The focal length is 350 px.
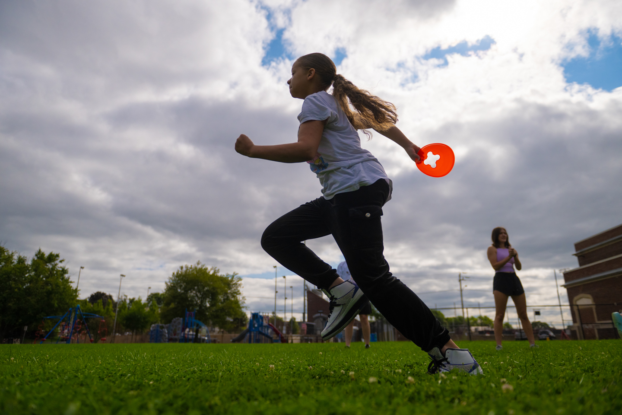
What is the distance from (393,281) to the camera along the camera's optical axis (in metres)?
2.43

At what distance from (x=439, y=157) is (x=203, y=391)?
2785 mm

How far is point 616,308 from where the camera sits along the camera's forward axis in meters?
24.4

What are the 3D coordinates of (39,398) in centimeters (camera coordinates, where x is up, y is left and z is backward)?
(-79, 113, -146)

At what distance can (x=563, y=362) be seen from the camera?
303cm

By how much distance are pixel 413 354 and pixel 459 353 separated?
285 cm

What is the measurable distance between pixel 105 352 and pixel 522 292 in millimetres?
7263

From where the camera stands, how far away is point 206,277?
1784 inches

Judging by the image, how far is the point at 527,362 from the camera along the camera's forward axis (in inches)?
125

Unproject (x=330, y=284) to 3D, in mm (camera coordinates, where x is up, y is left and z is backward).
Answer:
(-668, -171, -3053)

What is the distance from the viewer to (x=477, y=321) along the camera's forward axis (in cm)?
7800

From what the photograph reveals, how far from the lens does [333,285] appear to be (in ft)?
9.93

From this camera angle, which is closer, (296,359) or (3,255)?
(296,359)

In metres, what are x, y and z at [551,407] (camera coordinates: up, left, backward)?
(-0.75, -0.90, -1.31)

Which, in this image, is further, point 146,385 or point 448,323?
point 448,323

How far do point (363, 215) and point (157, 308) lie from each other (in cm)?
6776

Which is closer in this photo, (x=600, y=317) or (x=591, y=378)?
(x=591, y=378)

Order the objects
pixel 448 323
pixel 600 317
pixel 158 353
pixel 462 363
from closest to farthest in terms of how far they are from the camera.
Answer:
1. pixel 462 363
2. pixel 158 353
3. pixel 600 317
4. pixel 448 323

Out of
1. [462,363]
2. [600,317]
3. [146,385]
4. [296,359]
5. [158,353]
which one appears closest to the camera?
[146,385]

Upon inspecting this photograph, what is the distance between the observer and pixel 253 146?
248 centimetres

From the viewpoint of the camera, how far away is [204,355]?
4.53m

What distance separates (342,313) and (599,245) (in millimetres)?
40362

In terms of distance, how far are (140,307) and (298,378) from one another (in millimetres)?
57977
